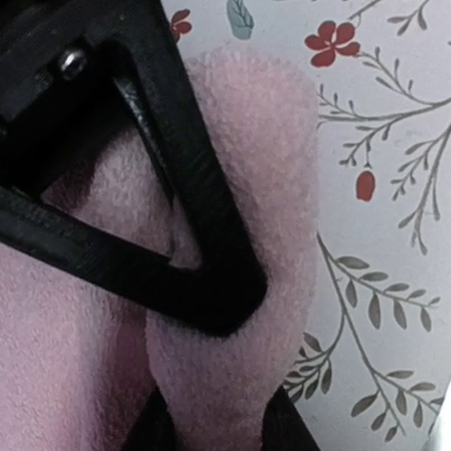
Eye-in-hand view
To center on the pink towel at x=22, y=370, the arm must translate left.
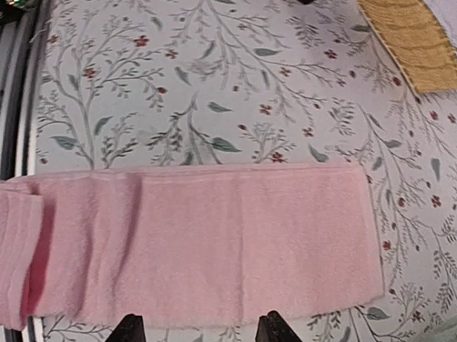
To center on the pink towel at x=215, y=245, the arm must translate right.
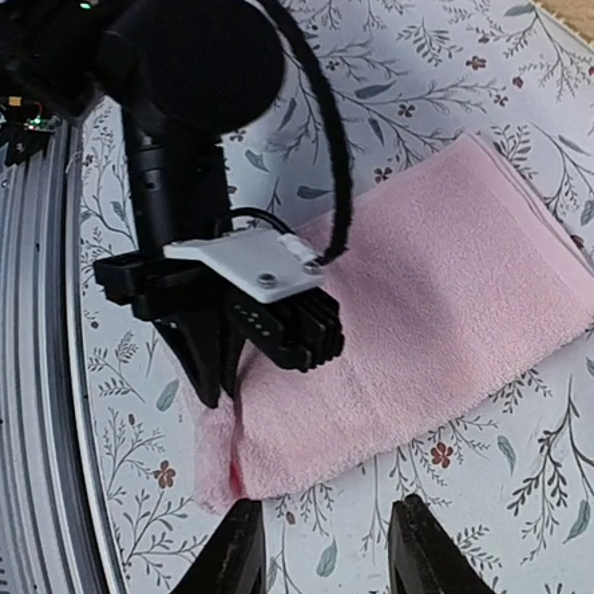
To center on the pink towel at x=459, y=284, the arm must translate right.
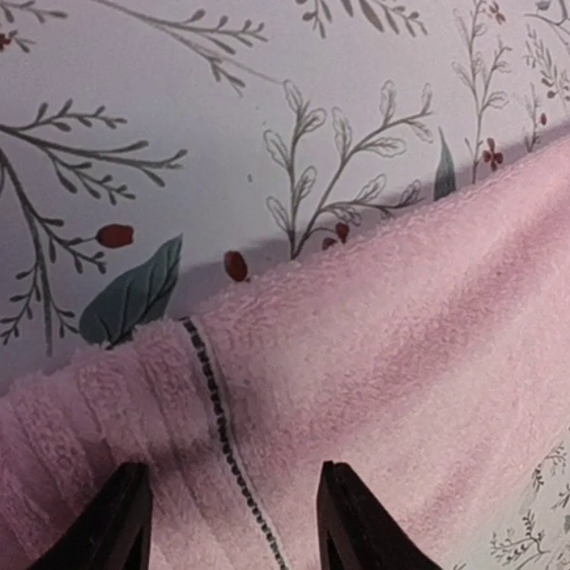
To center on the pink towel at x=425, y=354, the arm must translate right.
